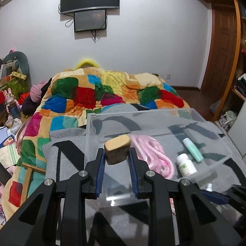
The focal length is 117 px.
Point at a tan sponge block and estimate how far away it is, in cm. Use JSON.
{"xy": [117, 149], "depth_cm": 10.4}
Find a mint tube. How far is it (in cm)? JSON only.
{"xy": [193, 149], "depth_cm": 22.1}
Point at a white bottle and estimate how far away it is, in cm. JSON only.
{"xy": [186, 164], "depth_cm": 17.8}
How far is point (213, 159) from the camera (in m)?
0.203
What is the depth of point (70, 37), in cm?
110.6
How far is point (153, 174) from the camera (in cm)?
7.4
